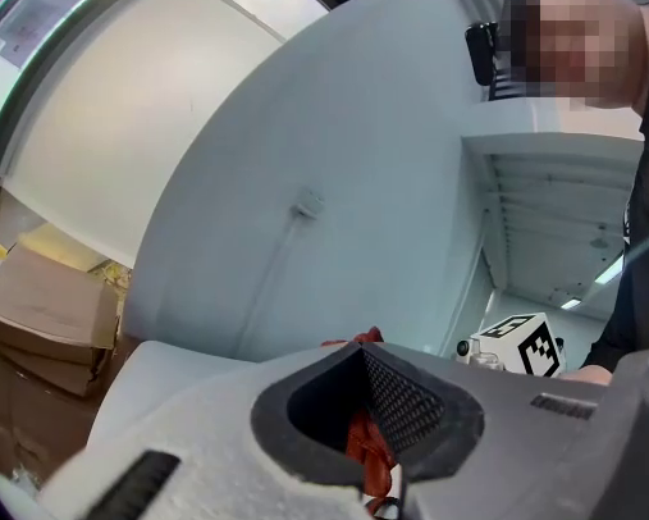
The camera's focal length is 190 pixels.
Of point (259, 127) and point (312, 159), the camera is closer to point (259, 127).
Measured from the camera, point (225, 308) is 0.547 m away.
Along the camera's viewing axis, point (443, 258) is 1.207 m out.
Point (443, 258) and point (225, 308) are 1.316 m apart.
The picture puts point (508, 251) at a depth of 2.330 m.
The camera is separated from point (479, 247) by 1.613 m.
